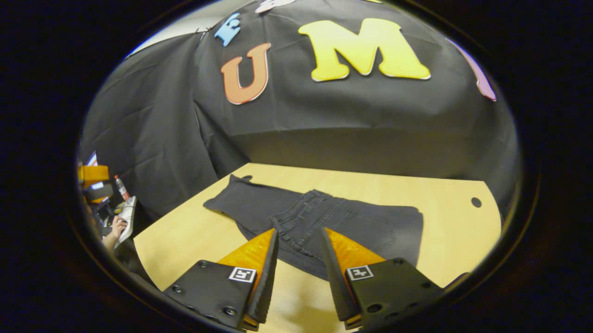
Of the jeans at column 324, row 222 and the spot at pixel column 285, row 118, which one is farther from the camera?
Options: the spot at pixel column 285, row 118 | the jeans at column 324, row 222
the spot at pixel column 285, row 118
